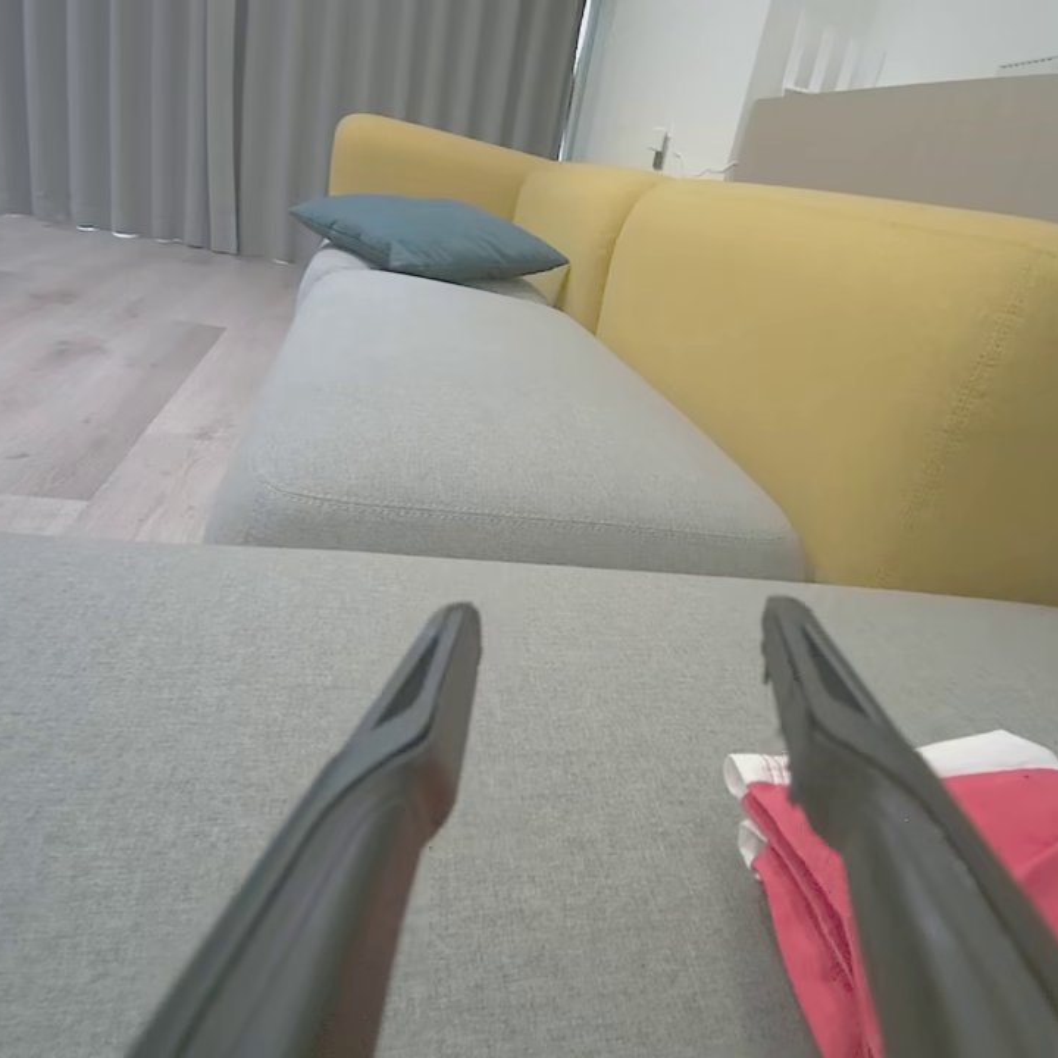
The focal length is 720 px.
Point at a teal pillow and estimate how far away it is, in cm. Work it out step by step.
Pixel: (423, 237)
Edge pixels: (292, 214), (566, 259)
Size in pixels = √((566 − 292)² + (259 − 214)²) = 278 px
Physical size ≈ 65.5 cm
Distance = focal length × physical size ÷ size in pixels = 720 × 65.5 ÷ 278 = 169.6 cm
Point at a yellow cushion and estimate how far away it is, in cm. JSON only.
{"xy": [927, 357], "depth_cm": 67.8}
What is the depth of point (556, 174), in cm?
220.5
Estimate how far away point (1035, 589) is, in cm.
77.9
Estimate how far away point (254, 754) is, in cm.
26.8
